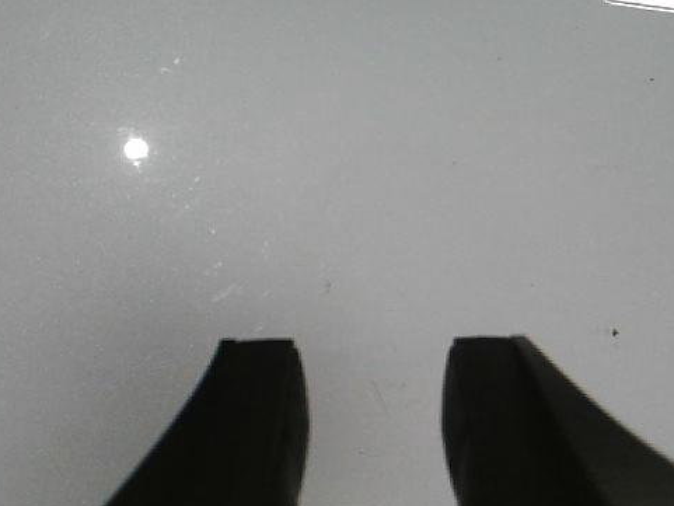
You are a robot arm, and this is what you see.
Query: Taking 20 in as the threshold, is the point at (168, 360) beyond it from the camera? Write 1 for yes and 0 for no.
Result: 0
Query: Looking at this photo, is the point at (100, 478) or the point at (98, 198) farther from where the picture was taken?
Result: The point at (98, 198).
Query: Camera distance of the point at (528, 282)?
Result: Approx. 14.4 in.
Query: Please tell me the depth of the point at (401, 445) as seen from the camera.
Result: Approx. 12.9 in.
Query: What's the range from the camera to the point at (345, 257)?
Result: Approx. 14.3 in.
